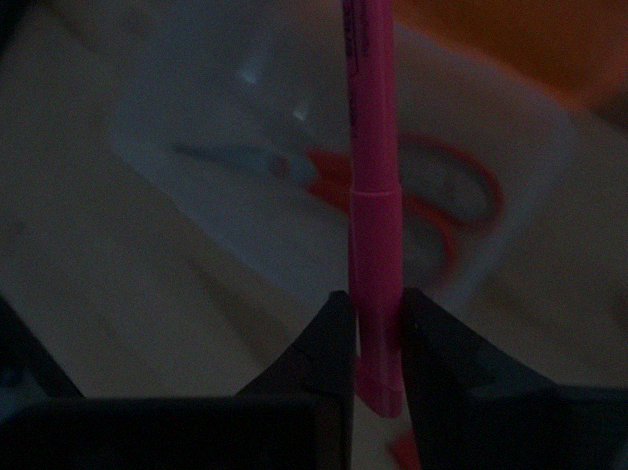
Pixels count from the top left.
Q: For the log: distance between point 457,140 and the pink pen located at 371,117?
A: 14.0 cm
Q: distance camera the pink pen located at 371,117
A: 8.8 cm
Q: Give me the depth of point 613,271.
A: 18.3 cm
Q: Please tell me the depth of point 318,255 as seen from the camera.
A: 23.4 cm
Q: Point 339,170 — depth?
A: 22.7 cm
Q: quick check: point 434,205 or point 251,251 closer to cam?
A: Point 434,205
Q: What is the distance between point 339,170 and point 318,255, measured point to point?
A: 4.7 cm
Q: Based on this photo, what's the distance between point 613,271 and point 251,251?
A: 18.3 cm
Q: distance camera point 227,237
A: 25.6 cm
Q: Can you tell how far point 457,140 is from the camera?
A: 21.2 cm
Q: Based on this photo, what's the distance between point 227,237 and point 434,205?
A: 12.2 cm
